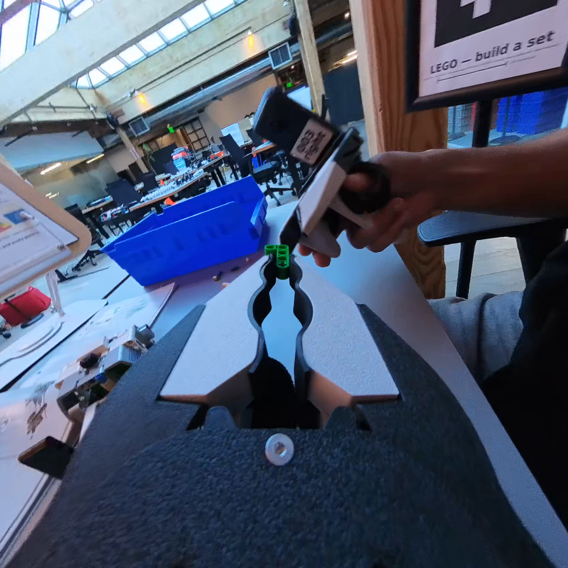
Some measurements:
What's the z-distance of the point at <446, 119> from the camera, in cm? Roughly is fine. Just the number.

61

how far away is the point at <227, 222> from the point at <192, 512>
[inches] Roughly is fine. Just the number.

16

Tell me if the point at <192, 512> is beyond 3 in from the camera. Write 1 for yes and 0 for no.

0

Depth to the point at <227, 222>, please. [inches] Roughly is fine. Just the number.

16

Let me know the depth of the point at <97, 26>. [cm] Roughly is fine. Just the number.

393

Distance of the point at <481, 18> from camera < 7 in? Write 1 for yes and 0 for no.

0

